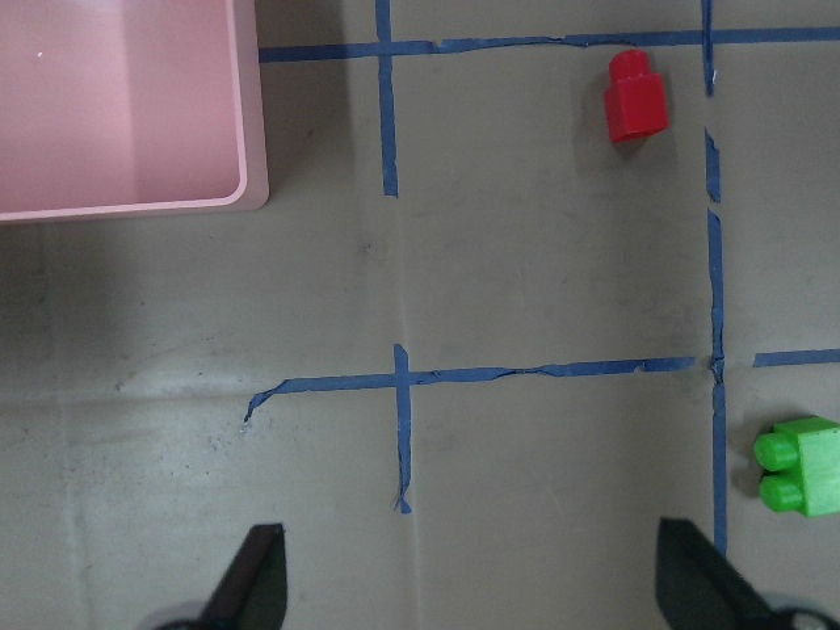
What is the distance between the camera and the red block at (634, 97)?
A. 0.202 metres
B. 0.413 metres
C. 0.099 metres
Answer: B.
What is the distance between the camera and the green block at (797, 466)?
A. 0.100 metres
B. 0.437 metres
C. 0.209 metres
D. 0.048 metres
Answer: B.
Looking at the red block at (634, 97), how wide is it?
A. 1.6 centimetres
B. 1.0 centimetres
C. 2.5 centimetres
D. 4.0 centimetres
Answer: D.
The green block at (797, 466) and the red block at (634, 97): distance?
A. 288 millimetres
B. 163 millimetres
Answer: A.
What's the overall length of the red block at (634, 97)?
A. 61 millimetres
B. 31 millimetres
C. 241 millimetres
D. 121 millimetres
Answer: A.
